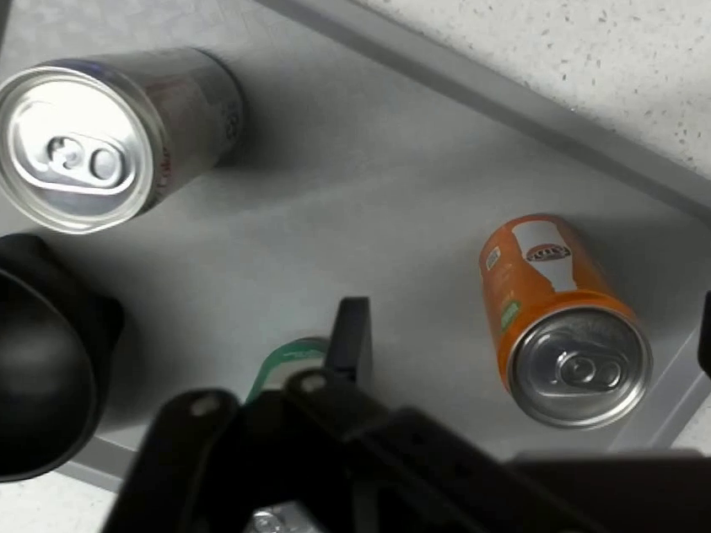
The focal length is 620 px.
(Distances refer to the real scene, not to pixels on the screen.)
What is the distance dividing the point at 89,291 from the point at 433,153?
0.194 meters

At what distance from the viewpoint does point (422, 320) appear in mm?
336

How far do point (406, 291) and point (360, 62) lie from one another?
4.71 inches

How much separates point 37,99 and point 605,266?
0.262m

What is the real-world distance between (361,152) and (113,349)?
17.9 centimetres

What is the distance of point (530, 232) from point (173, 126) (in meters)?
0.161

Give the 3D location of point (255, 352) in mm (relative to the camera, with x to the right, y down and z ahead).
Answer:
(-55, 47, 352)

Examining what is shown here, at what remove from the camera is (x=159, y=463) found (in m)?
0.095

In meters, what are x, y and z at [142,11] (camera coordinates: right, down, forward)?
(-0.096, -0.116, 0.289)

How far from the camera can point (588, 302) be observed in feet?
0.694

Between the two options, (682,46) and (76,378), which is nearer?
(682,46)

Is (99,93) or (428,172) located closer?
(99,93)

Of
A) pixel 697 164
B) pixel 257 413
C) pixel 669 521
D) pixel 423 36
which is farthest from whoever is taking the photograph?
pixel 697 164

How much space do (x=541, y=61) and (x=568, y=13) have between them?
0.078 feet

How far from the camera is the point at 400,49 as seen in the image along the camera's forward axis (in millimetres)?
269

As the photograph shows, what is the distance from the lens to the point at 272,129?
0.304m

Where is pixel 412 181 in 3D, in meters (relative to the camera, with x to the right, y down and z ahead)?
(0.029, -0.043, 0.307)

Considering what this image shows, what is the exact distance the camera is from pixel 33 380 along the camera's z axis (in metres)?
0.352

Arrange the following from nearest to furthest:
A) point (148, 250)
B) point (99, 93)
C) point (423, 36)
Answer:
point (99, 93), point (423, 36), point (148, 250)

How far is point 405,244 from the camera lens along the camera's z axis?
1.049ft

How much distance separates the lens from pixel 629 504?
3.21 inches

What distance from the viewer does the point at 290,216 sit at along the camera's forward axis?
12.60 inches

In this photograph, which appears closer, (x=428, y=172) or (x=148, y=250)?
(x=428, y=172)
